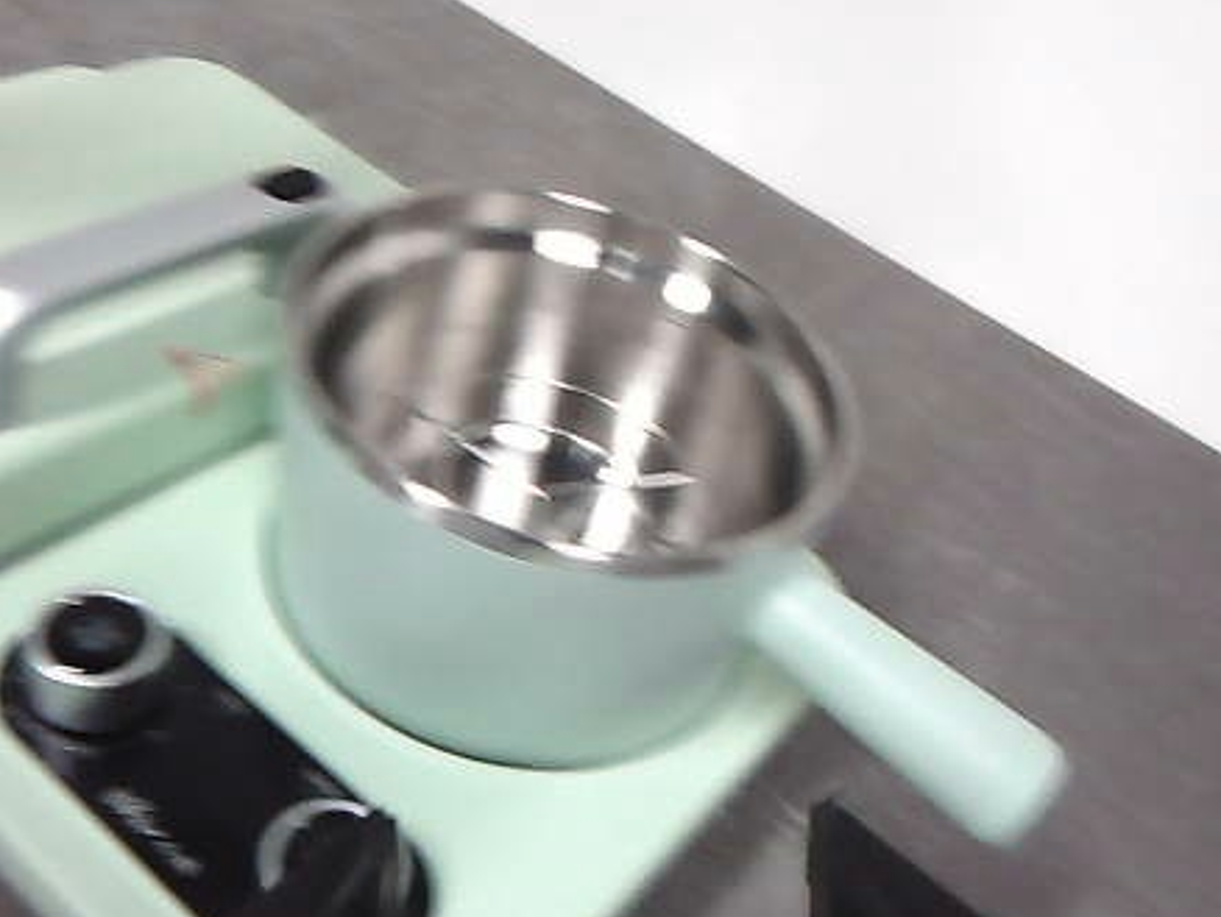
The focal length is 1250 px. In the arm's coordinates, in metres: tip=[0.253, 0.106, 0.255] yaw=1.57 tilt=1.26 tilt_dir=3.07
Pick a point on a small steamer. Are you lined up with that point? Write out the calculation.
Small steamer: pixel (553, 511)
Where the gripper would land if it went straight down: below the image
Error right in the image ≈ 0.015 m
Error up in the image ≈ 0.225 m
Image right, in the arm's axes = (cos(yaw), sin(yaw)) = (cos(1.57), sin(1.57)) = (0.001, 1.000)
Image up, in the arm's axes = (-sin(yaw), cos(yaw)) = (-1.000, 0.001)
Move = error right · image right + error up · image up = 0.015 · (0.001, 1.000) + 0.225 · (-1.000, 0.001) = (-0.225, 0.015) m
New position = tip + move = (0.253, 0.106) + (-0.225, 0.015) = (0.028, 0.121) m
Length of the move = √((-0.225)² + 0.015²) = 0.225 m
Lined up (within 0.02 m)? 0.225 ≥ 0.02, so no
